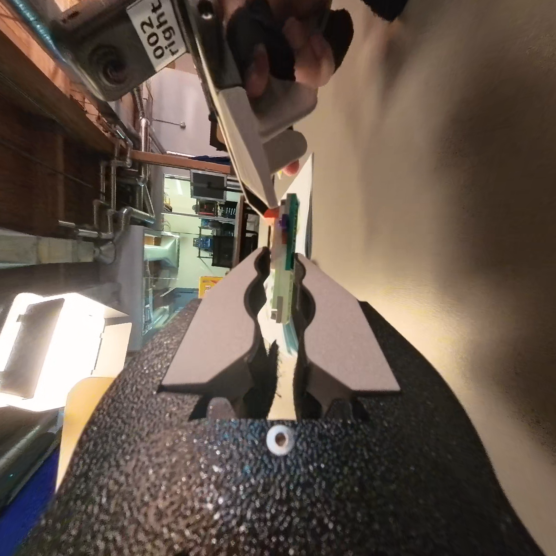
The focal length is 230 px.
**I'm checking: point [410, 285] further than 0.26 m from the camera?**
no

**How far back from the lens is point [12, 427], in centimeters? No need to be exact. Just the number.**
268

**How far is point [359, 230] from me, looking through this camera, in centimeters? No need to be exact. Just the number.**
17

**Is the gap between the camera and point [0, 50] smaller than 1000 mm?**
no

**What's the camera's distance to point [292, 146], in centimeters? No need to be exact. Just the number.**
18

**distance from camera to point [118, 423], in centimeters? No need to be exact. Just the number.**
6

